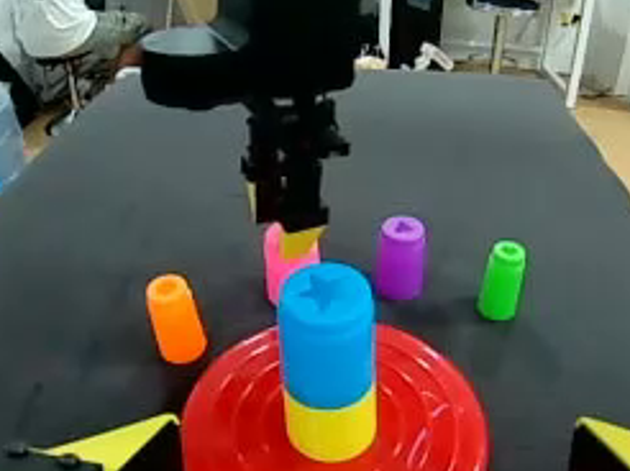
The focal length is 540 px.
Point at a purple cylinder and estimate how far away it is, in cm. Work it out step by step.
Location: (398, 267)
Opposite edges: (399, 216), (399, 300)
Size in the image = 300 - 216 = 84 px
Actual size ≈ 6.1 cm
Depth = focal length × actual size / size in the image = 540 × 6.1 / 84 = 39.2 cm
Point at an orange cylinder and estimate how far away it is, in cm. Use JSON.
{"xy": [177, 326], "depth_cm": 31.7}
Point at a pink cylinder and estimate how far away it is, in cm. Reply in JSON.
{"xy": [275, 254], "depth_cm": 35.9}
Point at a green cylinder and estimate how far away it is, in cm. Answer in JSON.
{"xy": [508, 262], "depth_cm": 35.1}
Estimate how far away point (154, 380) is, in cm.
31.9
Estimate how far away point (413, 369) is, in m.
0.309
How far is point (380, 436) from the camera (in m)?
0.267
